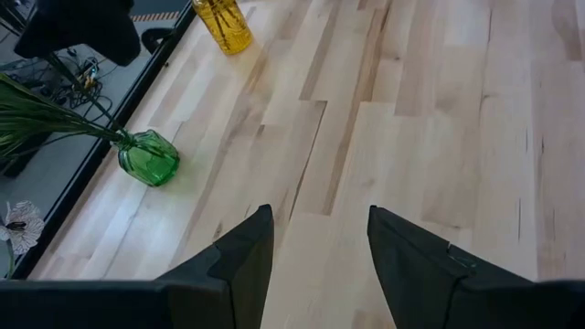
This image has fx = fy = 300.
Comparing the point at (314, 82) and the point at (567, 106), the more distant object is the point at (314, 82).
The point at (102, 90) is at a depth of 2360 millimeters.
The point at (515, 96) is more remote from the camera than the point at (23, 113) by 55 millimeters.
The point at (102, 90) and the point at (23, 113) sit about 2544 millimeters from each other.
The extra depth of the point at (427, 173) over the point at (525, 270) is 66 millimeters.
